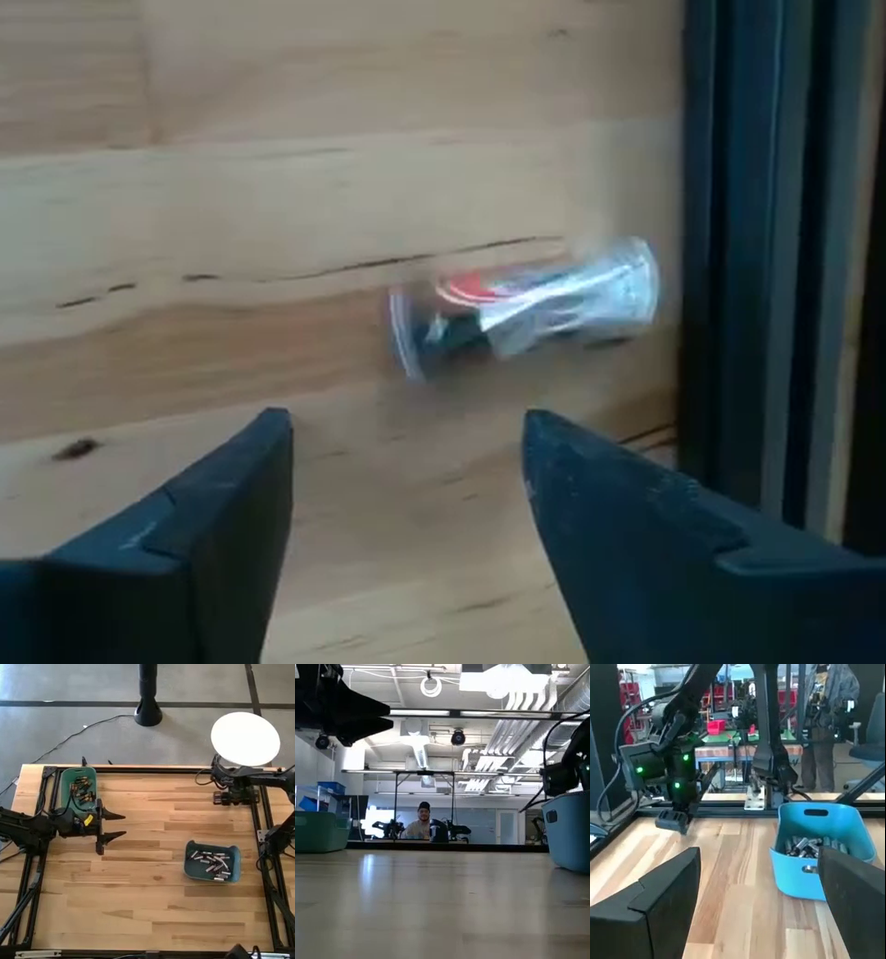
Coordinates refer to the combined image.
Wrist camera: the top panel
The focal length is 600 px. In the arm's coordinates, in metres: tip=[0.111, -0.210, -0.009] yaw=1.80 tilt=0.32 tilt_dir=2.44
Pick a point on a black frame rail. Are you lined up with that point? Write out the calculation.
Black frame rail: pixel (791, 259)
Where the gripper would land: (402, 421)
Offset right in the image ≈ 0.076 m
Offset up in the image ≈ 0.032 m
Image right, in the arm's axes = (cos(yaw), sin(yaw)) = (cos(1.80), sin(1.80)) = (-0.227, 0.974)
Image up, in the arm's axes = (-sin(yaw), cos(yaw)) = (-0.974, -0.227)
Move = offset right × image right + offset up × image up = 0.076 × (-0.227, 0.974) + 0.032 × (-0.974, -0.227) = (-0.048, 0.067) m
Target = tip + move = (0.111, -0.210) + (-0.048, 0.067) = (0.063, -0.143) m
Distance to move = √((-0.048)² + 0.067²) = 0.082 m
Lined up (within 0.02 m)? 0.082 ≥ 0.02, so no
